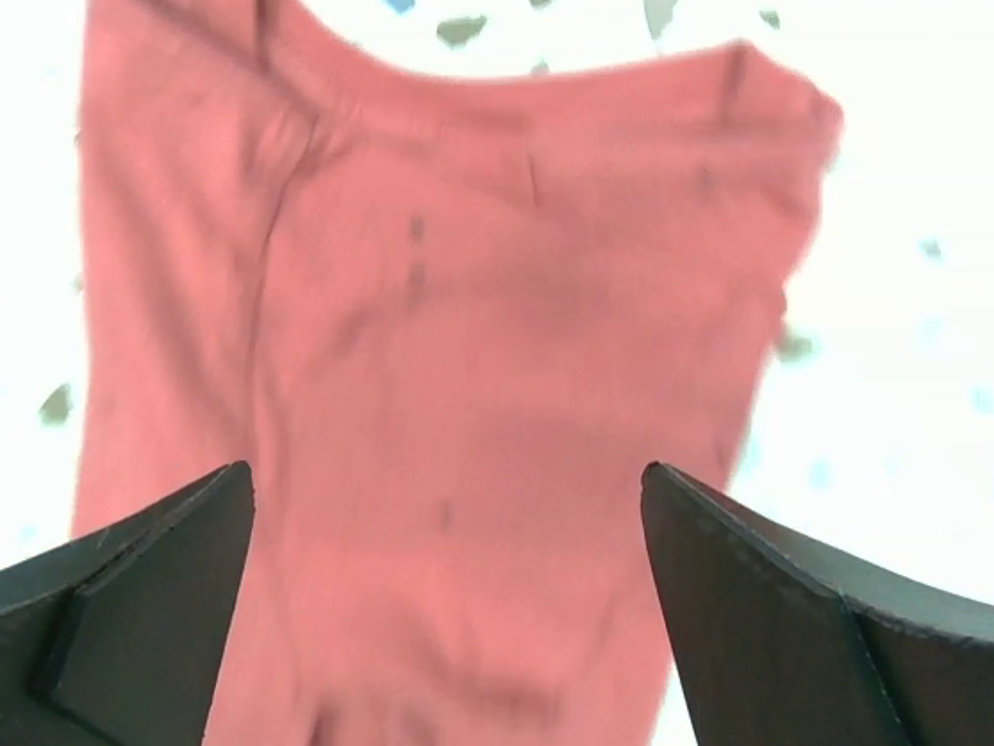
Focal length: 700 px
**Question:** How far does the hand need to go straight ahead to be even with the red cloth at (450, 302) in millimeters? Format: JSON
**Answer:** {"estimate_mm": 109}

